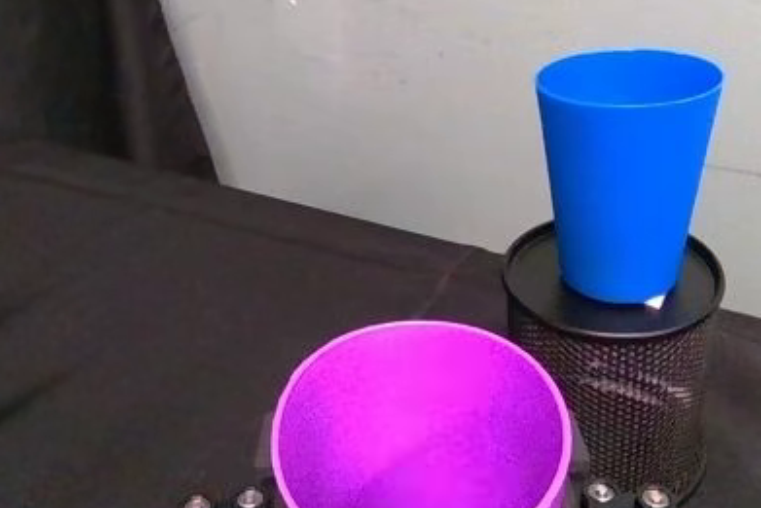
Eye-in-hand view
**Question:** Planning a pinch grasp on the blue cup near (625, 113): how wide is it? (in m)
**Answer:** The blue cup near (625, 113): about 0.050 metres.

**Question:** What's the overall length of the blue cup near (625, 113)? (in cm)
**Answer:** I'd say 9.7 centimetres.

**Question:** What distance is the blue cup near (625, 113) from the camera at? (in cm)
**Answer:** The camera is 24.4 centimetres from the blue cup near (625, 113).

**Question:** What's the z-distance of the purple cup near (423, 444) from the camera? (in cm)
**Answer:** Maybe 16.8 centimetres.

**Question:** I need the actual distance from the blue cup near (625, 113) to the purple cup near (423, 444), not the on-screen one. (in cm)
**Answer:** Looks like 13.1 centimetres.

